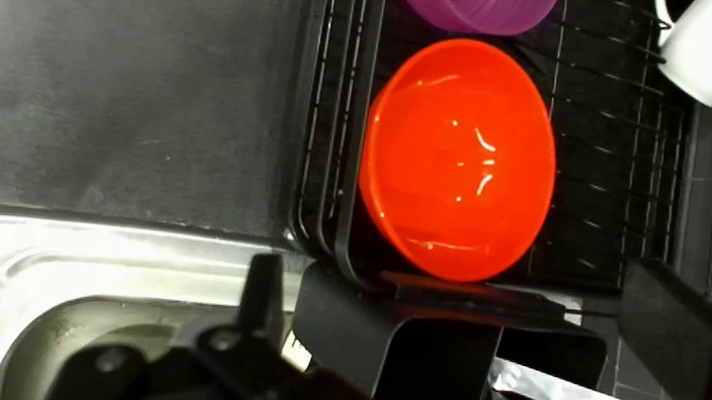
So how far away from us is point column 687, row 394 in this picture, in centimetres? Leave out the unit.
Answer:
13.2
What is the direct line distance between the silvery utensil seen at column 585, row 399 and the caddy seen at column 347, row 331, in centimetres? Leave out the unit.
Answer:
14.3
Let me know the depth of the caddy seen at column 347, row 331. Use centimetres. Leave out the unit.
Answer:
30.1
Nearer to camera: the red bowl seen at column 459, row 159, or the black dish rack seen at column 597, row 185?
Answer:
red bowl
How far are point column 452, row 110 and the black dish rack seen at column 597, row 185 from each other, in centimetres? Leave out the unit.
Answer:
17.8
What's the distance from my viewpoint to the silvery utensil seen at column 585, row 399, in centimetres? Leave out the unit.
Answer:
34.1
From the camera, how far is point column 460, row 128, in centimetres? Leave out the unit.
Answer:
39.9
